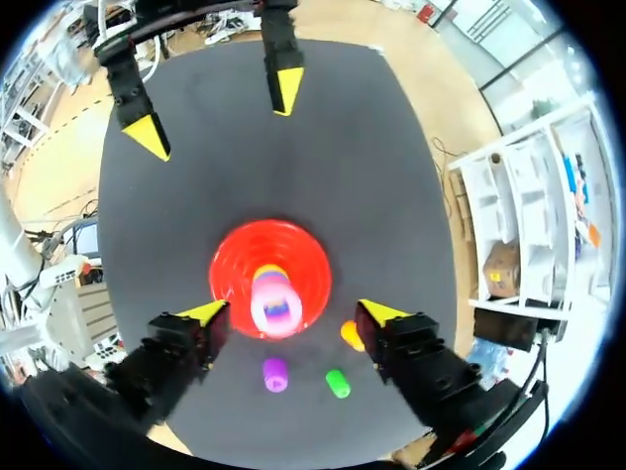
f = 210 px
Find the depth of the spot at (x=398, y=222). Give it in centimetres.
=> Approximately 34.6 cm.
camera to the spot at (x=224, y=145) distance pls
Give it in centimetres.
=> 28.6 cm.
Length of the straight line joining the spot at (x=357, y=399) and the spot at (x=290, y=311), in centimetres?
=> I'd say 34.2 cm.
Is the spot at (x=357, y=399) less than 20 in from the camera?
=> yes
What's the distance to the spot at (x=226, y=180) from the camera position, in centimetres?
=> The depth is 28.5 cm.
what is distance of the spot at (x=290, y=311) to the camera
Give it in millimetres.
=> Close to 136 mm.
